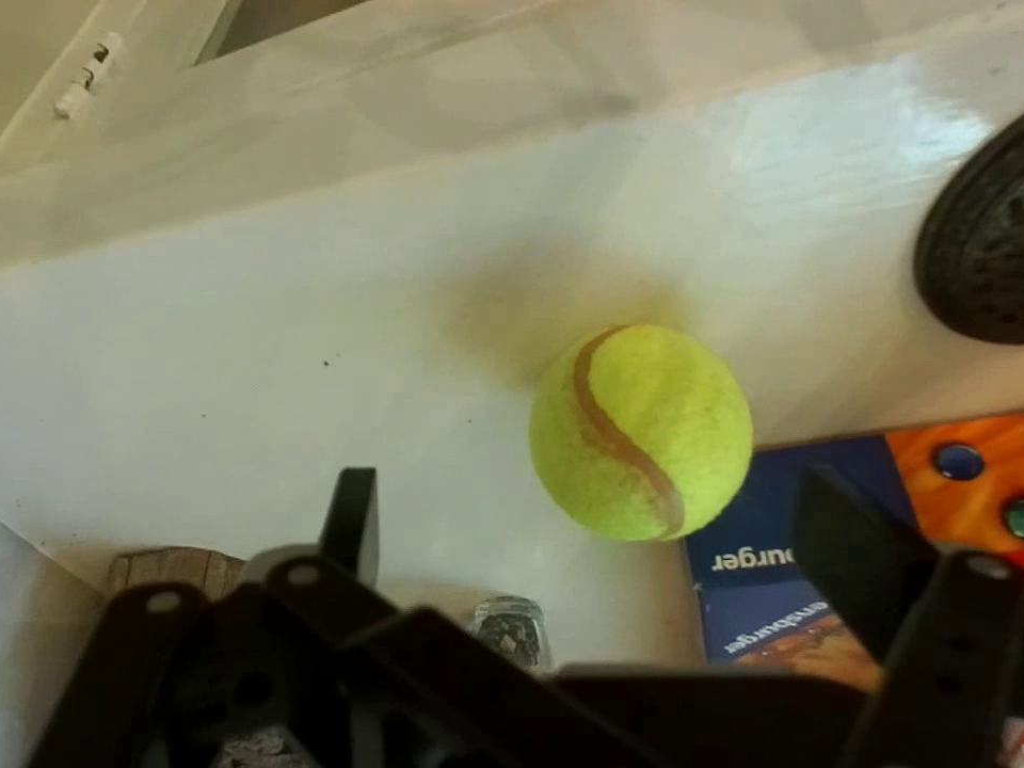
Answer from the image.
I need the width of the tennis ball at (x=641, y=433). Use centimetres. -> 6.0
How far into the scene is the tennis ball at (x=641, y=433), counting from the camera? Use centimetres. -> 19.9
